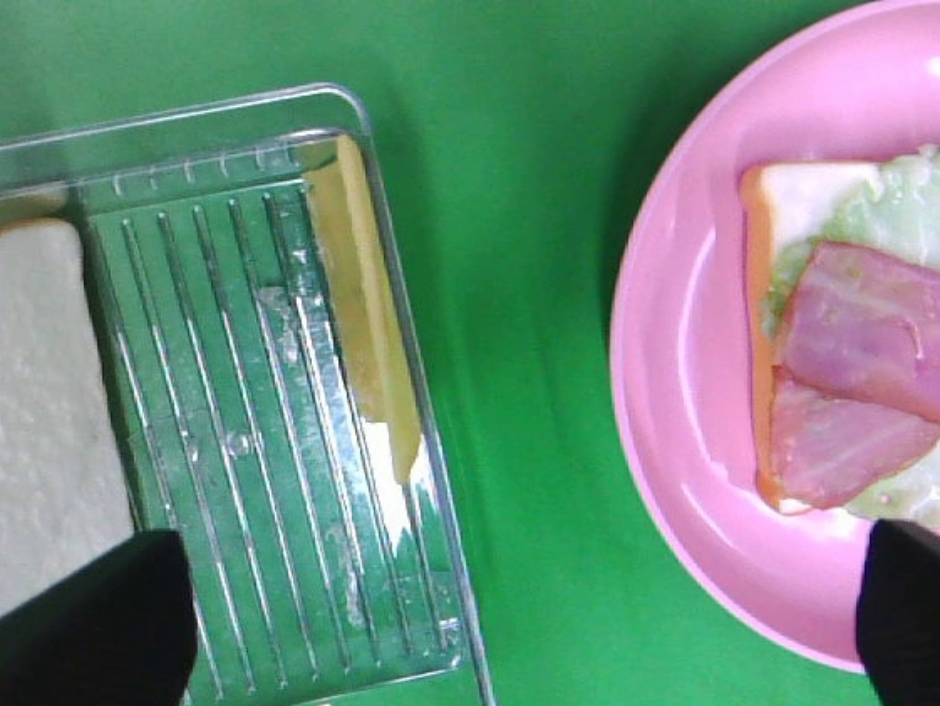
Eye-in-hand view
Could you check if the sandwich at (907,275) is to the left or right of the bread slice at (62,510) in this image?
right
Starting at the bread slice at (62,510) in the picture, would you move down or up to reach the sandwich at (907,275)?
up
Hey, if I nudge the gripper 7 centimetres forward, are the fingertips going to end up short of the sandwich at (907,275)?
Yes
